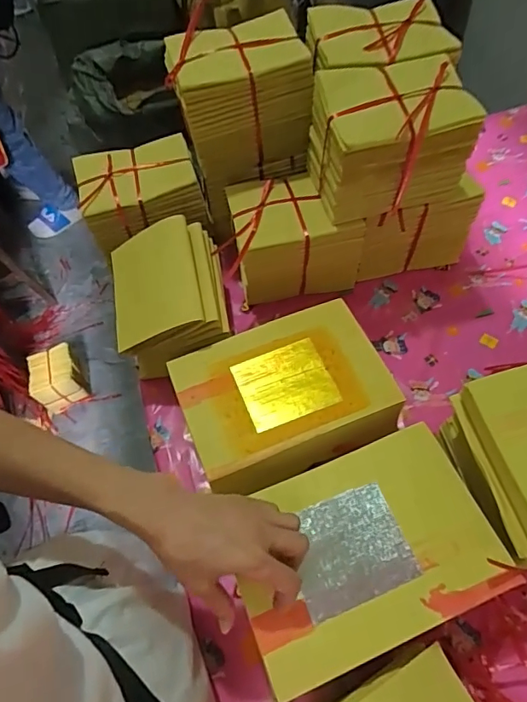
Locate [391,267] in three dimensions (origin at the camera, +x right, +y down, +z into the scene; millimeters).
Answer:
(187, -121, 702)

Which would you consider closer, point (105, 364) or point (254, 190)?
point (254, 190)

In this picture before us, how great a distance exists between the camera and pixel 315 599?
16.31 inches

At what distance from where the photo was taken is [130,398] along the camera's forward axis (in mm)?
1484

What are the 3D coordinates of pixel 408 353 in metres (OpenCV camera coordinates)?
(0.196, 0.004, 0.655)

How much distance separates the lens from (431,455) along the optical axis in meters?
0.474

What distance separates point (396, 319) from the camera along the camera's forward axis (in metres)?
0.679

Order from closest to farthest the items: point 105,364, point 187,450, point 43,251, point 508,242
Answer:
point 187,450
point 508,242
point 105,364
point 43,251

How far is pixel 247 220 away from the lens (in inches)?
24.56

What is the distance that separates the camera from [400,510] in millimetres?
456

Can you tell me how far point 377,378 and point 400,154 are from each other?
0.243m

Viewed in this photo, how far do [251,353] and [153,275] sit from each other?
0.595 feet

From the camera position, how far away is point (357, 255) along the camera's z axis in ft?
2.100

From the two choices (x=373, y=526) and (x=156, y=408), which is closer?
(x=373, y=526)

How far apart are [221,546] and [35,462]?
151 millimetres

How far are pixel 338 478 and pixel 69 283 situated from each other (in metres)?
1.470

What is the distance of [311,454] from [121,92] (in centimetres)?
199.3

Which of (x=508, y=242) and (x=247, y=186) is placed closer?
(x=247, y=186)

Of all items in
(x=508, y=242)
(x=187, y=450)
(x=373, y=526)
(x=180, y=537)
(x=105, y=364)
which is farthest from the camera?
(x=105, y=364)

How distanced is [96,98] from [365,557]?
1.893 meters

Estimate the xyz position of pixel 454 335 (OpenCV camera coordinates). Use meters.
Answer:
(0.262, -0.022, 0.664)

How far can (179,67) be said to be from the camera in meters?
0.577

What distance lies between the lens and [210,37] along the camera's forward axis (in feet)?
1.889
